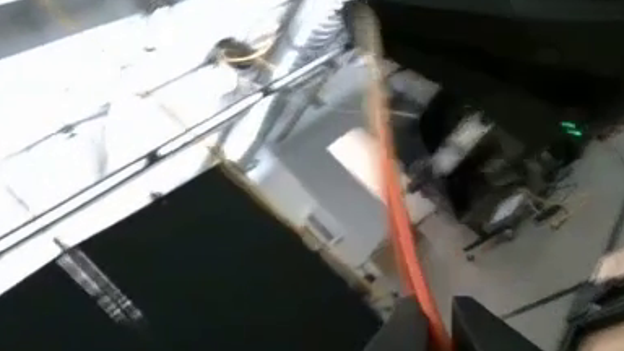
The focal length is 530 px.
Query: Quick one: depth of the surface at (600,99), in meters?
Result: 0.168 m.
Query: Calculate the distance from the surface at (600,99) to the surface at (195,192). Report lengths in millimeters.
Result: 2591 mm.
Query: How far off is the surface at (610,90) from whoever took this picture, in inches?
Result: 6.5 in.
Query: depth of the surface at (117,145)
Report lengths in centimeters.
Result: 387.8 cm.
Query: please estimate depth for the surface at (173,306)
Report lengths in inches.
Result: 90.8 in.
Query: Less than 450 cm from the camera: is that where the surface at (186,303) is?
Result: Yes.
